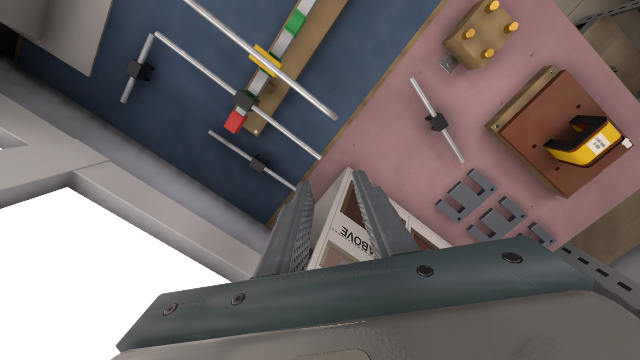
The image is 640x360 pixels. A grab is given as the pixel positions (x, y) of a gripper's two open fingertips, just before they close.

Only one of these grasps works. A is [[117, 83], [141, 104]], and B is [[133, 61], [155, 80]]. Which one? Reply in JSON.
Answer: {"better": "B", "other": "off_balance"}

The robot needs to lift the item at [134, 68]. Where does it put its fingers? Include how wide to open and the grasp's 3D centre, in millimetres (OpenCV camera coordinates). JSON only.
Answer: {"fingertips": [[132, 58], [157, 80]], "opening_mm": 48, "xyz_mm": [-293, -186, 377]}

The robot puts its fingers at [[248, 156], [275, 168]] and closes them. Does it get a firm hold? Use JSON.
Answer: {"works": false, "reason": "too_narrow"}

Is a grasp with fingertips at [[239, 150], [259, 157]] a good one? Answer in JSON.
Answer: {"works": false, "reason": "too_narrow"}

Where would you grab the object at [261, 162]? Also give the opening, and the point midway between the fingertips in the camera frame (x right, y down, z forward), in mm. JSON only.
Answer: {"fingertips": [[245, 170], [264, 144]], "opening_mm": 66, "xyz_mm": [-122, -42, 422]}

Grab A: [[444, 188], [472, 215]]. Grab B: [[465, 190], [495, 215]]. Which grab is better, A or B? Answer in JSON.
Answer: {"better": "A", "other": "finger_hits_object"}

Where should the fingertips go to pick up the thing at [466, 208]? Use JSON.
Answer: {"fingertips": [[449, 183], [481, 209]]}

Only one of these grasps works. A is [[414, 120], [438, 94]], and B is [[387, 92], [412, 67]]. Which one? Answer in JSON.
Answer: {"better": "A", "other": "off_balance"}

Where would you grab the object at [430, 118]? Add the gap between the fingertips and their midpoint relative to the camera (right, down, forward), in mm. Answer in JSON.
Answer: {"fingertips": [[423, 128], [444, 113]], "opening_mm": 41, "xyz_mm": [198, -102, 390]}

